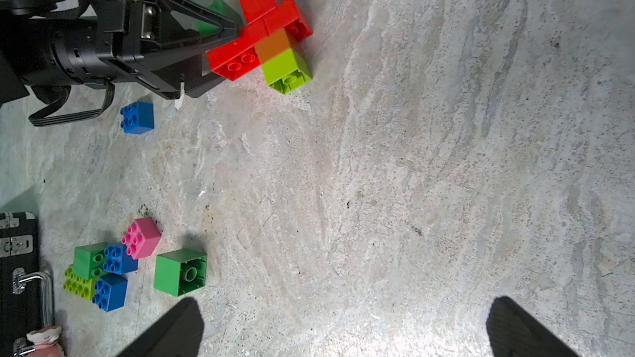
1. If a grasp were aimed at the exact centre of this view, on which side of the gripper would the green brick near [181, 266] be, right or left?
left
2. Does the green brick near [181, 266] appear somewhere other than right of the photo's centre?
yes
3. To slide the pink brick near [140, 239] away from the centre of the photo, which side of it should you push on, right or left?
right
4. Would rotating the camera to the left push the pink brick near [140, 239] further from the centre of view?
no
